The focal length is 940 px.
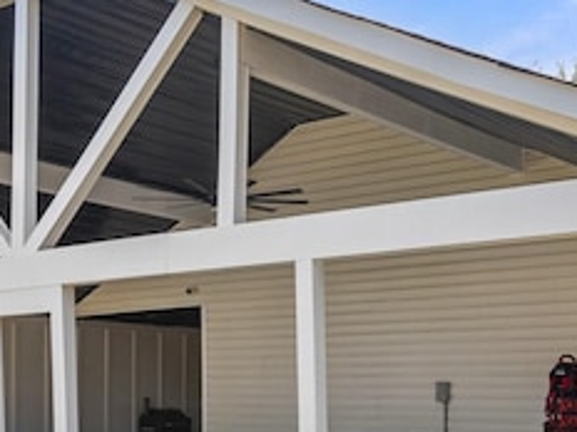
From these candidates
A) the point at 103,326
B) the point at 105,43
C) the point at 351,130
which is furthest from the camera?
the point at 103,326

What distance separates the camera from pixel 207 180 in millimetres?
10401

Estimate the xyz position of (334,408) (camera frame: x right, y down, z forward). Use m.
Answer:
(0.45, 1.89, 9.03)

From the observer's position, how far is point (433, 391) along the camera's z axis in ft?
28.0

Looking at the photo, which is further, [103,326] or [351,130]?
[103,326]

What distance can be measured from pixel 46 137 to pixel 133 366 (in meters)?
5.63

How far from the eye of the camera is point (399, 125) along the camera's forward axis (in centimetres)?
649

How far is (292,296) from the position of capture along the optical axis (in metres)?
9.49

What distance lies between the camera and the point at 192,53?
750 cm

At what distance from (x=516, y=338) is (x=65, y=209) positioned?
3960 mm

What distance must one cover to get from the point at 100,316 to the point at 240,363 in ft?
10.9

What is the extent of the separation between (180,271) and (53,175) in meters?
3.35

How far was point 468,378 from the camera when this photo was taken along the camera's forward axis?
8.34m

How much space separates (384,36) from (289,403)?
4931 mm

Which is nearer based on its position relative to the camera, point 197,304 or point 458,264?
point 458,264

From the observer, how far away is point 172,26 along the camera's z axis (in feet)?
21.3

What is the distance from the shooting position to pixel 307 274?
5823 mm

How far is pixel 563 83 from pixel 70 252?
392 cm

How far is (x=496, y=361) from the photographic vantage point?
27.0ft

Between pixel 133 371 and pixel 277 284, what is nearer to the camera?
pixel 277 284

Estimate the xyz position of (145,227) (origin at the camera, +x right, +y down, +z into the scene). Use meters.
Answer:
(-1.78, 0.16, 11.68)

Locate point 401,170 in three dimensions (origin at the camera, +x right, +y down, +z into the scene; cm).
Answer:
(106, -41, 898)

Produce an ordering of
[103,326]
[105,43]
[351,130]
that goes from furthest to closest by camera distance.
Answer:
[103,326] > [351,130] > [105,43]
